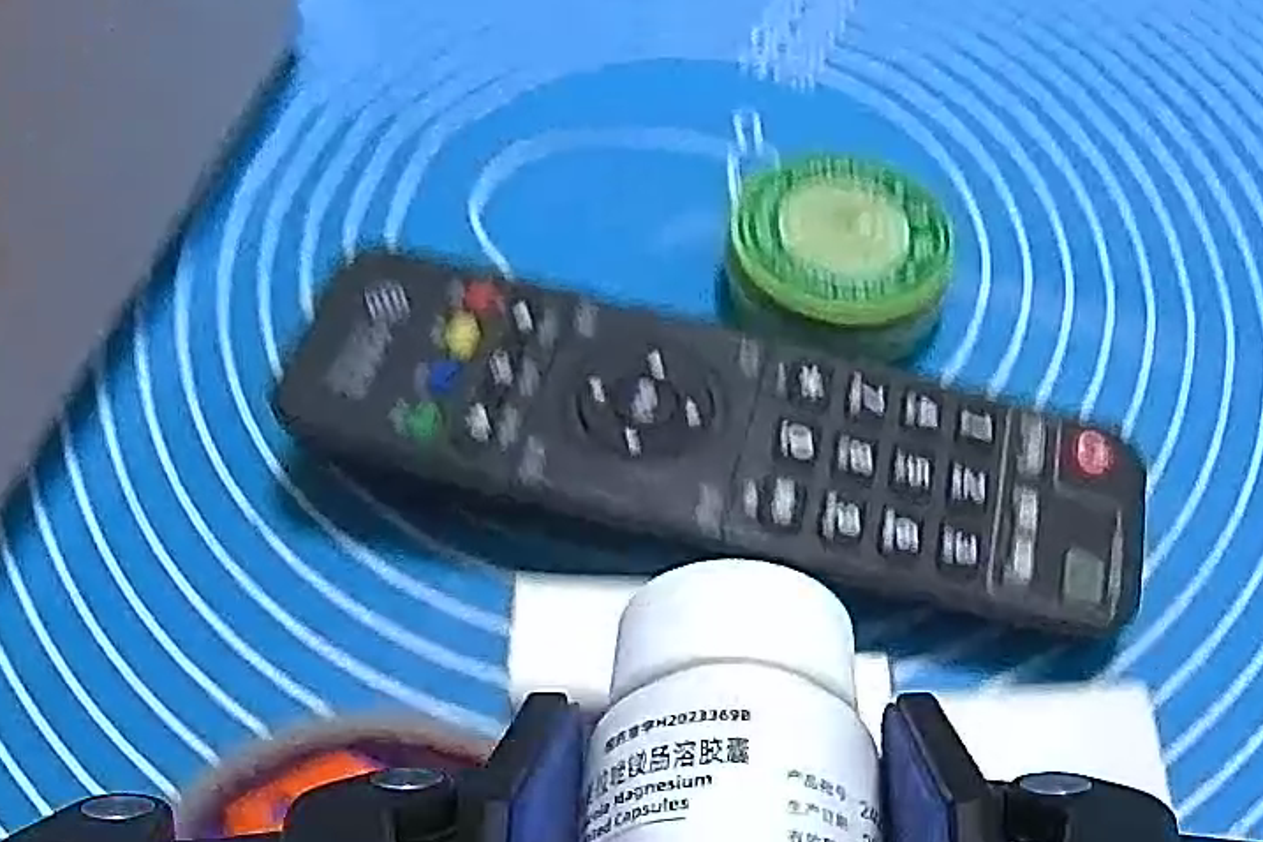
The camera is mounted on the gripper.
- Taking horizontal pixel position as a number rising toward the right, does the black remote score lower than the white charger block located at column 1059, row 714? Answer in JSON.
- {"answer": "yes"}
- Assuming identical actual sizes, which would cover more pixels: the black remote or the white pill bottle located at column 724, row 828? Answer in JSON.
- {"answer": "the white pill bottle"}
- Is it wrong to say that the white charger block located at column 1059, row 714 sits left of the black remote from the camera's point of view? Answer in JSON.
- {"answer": "yes"}
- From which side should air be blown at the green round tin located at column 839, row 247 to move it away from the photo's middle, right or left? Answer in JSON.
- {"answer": "left"}
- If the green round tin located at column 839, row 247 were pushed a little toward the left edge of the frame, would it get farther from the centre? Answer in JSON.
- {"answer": "no"}
